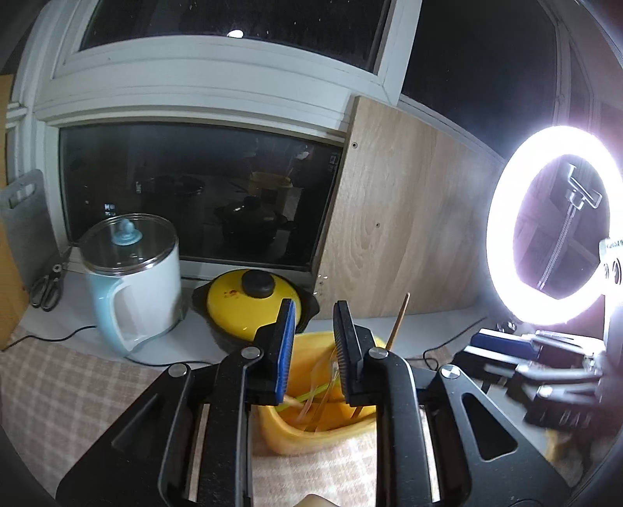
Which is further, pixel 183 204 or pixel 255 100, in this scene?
pixel 183 204

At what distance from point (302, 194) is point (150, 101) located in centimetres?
33.1

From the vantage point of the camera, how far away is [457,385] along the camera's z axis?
0.169 ft

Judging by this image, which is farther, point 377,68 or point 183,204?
point 183,204

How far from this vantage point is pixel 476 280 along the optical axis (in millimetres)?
573

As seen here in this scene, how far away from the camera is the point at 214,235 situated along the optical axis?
0.464 metres

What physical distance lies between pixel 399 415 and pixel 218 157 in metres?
0.439

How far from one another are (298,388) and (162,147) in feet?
1.455

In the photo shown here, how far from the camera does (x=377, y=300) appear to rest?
1.585 ft

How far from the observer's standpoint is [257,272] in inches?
13.43

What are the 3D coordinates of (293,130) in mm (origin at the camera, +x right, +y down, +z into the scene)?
(-31, -190, 361)

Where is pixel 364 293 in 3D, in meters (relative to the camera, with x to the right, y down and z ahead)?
(0.104, 0.091, 0.465)

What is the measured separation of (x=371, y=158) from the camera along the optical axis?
35.8 centimetres

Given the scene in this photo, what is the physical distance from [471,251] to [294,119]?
0.514 metres

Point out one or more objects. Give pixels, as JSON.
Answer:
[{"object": "blurred clear utensil", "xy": [313, 392]}, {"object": "bright ring light", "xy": [553, 226]}]

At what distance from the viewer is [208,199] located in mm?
423

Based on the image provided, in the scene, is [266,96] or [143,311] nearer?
[143,311]

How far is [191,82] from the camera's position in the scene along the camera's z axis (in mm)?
259
